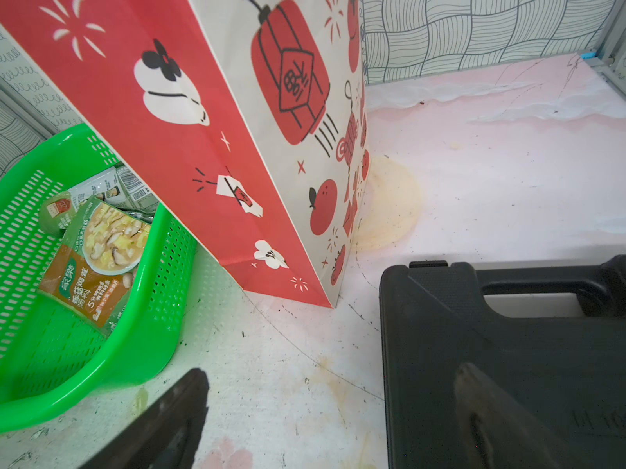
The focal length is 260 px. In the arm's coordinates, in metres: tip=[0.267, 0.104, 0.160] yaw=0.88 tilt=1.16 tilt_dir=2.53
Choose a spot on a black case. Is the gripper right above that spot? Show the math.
Black case: pixel (606, 373)
Going straight down, the gripper lands at: (364, 424)
Gap right in the image ≈ 0.140 m
Gap up in the image ≈ 0.014 m
Image right, in the arm's axes = (cos(yaw), sin(yaw)) = (cos(0.88), sin(0.88)) = (0.637, 0.771)
Image up, in the arm's axes = (-sin(yaw), cos(yaw)) = (-0.771, 0.637)
Move = gap right · image right + gap up · image up = 0.140 · (0.637, 0.771) + 0.014 · (-0.771, 0.637) = (0.078, 0.117) m
Goal = tip + move = (0.267, 0.104) + (0.078, 0.117) = (0.345, 0.221) m
Distance to move = √(0.078² + 0.117²) = 0.141 m
Lined up (within 0.02 m)? 0.141 ≥ 0.02, so no
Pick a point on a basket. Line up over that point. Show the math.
Basket: pixel (35, 358)
Going straight down, the gripper lands at: (364, 424)
Gap right in the image ≈ -0.357 m
Gap up in the image ≈ 0.057 m
Image right, in the arm's axes = (cos(yaw), sin(yaw)) = (cos(0.88), sin(0.88)) = (0.637, 0.771)
Image up, in the arm's axes = (-sin(yaw), cos(yaw)) = (-0.771, 0.637)
Move = gap right · image right + gap up · image up = -0.357 · (0.637, 0.771) + 0.057 · (-0.771, 0.637) = (-0.271, -0.239) m
Goal = tip + move = (0.267, 0.104) + (-0.271, -0.239) = (-0.004, -0.135) m
Distance to move = √((-0.271)² + (-0.239)²) = 0.361 m
Lined up already (within 0.02 m)? 0.361 ≥ 0.02, so no
